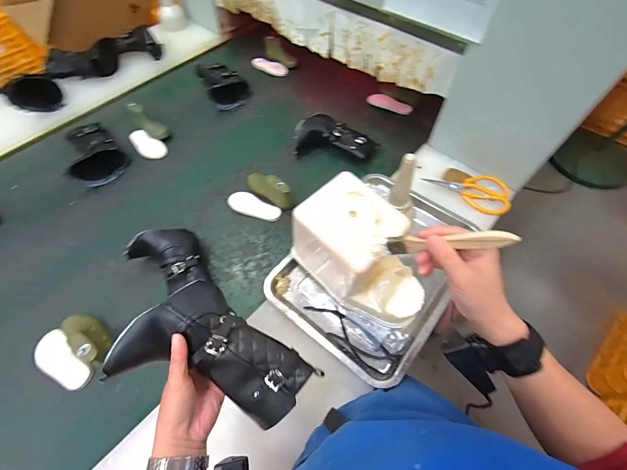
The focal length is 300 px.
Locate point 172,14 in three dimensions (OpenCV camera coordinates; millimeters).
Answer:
(-517, -808, 1104)

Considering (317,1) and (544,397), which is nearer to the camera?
(544,397)

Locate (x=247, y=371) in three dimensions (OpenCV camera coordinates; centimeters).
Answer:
(-7.6, 15.7, 34.8)

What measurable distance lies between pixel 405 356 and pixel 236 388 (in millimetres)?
295

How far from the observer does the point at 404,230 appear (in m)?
0.473

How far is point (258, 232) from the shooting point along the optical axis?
0.715 m

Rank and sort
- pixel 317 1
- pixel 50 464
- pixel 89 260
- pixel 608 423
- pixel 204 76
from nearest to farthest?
pixel 608 423 → pixel 50 464 → pixel 89 260 → pixel 317 1 → pixel 204 76

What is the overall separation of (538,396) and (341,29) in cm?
84.0

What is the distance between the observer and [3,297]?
0.643m

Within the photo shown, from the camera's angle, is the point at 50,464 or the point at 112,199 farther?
the point at 112,199

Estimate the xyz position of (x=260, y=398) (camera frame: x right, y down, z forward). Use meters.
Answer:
(-0.061, 0.187, 0.345)

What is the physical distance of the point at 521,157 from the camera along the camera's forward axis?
2.137ft

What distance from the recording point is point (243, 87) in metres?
0.954

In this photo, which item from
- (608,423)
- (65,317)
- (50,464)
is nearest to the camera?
(608,423)

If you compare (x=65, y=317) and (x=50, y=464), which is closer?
(x=50, y=464)

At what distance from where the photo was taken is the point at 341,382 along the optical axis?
502 millimetres

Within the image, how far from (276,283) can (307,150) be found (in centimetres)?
40.7

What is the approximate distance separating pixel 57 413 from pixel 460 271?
26.86 inches

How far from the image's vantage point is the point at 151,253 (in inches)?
24.50

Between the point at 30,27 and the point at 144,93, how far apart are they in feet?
1.521

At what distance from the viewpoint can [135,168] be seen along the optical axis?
2.720 ft

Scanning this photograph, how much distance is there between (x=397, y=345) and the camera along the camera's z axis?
0.532m

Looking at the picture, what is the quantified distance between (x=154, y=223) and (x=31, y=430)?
43.0 centimetres
